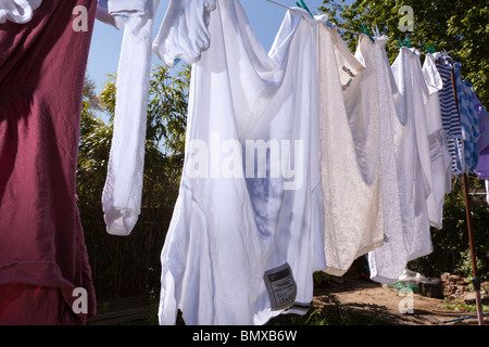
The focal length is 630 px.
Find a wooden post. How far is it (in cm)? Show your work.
Location: (468, 228)
Edges: (453, 72), (481, 323)
Size in the image = √((481 − 453)² + (323 − 72)²) = 253 px
True size ≈ 114.6 cm
Depth = focal length × true size ÷ size in the image = 630 × 114.6 ÷ 253 = 285.4 cm
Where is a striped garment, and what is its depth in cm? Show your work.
Location: (450, 114)
Edges: (442, 55), (459, 174)
Size in the image = √((459 − 442)² + (174 − 55)²) = 120 px
True size ≈ 52.3 cm
Depth = focal length × true size ÷ size in the image = 630 × 52.3 ÷ 120 = 274.6 cm
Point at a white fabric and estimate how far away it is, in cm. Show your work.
Location: (348, 155)
Edges: (335, 31), (348, 268)
Size in the image = √((348 − 335)² + (268 − 31)²) = 237 px
True size ≈ 83.6 cm
Depth = focal length × true size ÷ size in the image = 630 × 83.6 ÷ 237 = 222.2 cm
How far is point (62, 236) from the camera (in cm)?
165.7
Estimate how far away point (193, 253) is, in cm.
181.6
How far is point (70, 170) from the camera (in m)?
1.667
